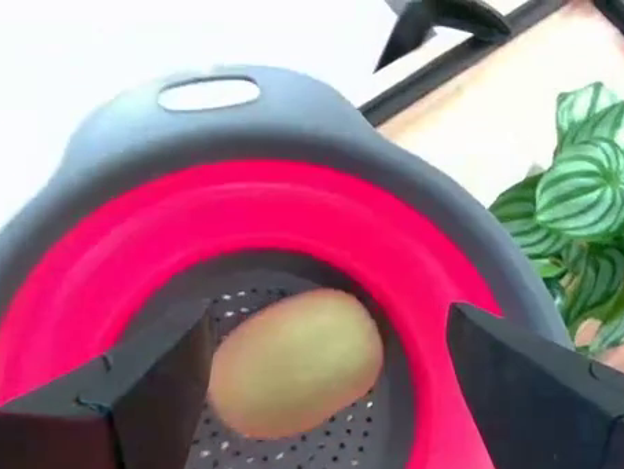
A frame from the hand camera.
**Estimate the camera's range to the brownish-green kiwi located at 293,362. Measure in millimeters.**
164 mm.

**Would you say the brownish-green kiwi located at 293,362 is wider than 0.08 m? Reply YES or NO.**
NO.

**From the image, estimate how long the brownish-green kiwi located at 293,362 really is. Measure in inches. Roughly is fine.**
3 in.

